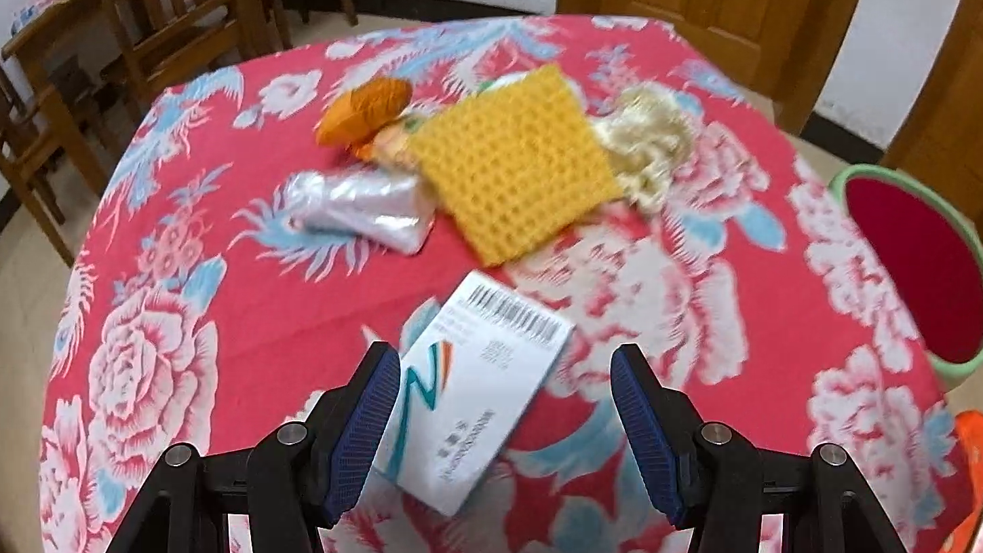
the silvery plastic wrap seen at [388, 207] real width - 3.1 cm.
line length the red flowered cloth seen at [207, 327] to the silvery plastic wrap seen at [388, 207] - 11.7 cm.
